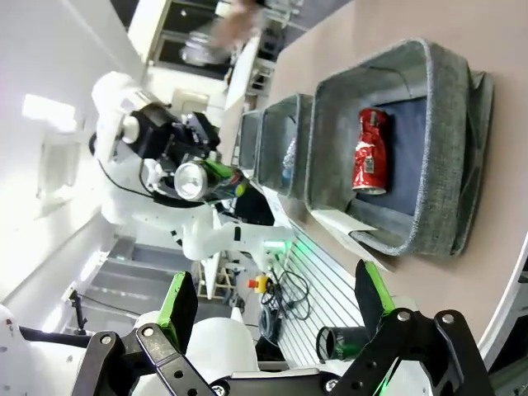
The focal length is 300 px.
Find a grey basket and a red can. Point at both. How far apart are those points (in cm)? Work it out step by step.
Grey basket: pixel (417, 70), depth ≈ 31.4 cm
Red can: pixel (369, 179), depth ≈ 41.9 cm
Offset in the image plane ≈ 13.4 cm
Depth offset = 41.9 − 31.4 = 10.5 cm
Total distance = √(offset in the image plane² + depth offset²) = √(13.4² + 10.5²) = 17.0 cm
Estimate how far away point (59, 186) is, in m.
2.983
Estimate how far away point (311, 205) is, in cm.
50.7
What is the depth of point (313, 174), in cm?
51.6
